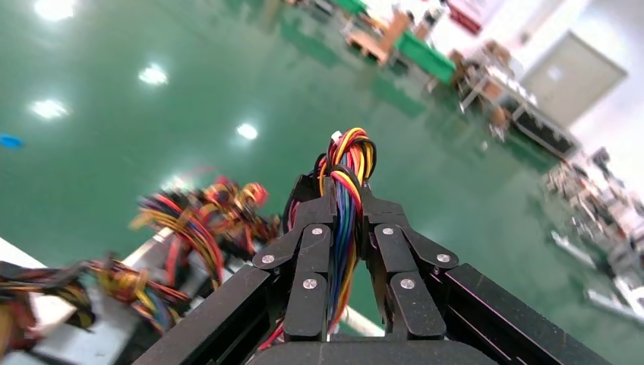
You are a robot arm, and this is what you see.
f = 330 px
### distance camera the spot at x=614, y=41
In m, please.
6.29 m.

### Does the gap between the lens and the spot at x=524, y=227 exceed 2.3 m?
Yes.

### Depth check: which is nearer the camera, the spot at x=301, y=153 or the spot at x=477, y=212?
The spot at x=301, y=153.

